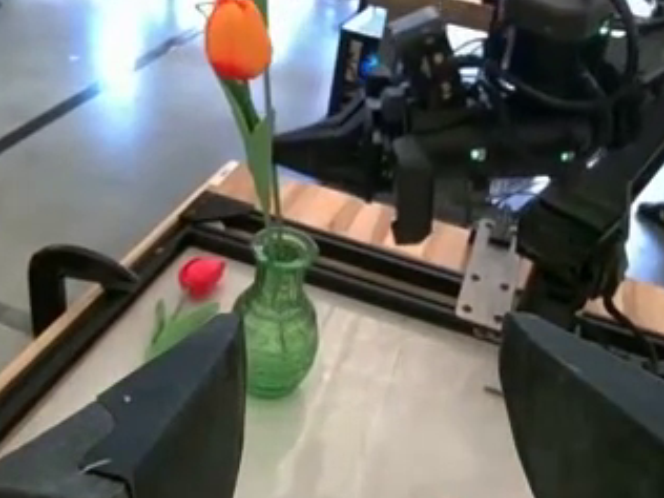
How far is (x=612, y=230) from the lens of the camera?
1.858 ft

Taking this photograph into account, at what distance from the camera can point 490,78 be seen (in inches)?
16.57

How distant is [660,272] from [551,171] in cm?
210.6

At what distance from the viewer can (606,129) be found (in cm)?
43.2

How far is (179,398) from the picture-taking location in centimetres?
7.5

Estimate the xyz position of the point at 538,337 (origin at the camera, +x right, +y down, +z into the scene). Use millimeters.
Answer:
(29, 12, 95)

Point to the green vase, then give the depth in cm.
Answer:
(276, 324), 51.1 cm

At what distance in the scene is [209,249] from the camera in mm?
693

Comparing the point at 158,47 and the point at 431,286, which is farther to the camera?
the point at 158,47

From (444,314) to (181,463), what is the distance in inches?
23.42

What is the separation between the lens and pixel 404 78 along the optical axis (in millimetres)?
426

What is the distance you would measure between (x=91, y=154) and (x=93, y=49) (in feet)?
3.410

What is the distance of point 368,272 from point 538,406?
1.980ft

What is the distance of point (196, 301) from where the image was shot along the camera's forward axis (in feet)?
2.041

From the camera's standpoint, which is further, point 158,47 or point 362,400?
point 158,47

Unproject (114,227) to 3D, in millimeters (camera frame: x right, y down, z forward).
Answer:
(-675, -66, 2088)

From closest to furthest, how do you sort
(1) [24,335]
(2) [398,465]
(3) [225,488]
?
(3) [225,488] → (2) [398,465] → (1) [24,335]

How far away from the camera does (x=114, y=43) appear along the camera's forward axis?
3325 mm
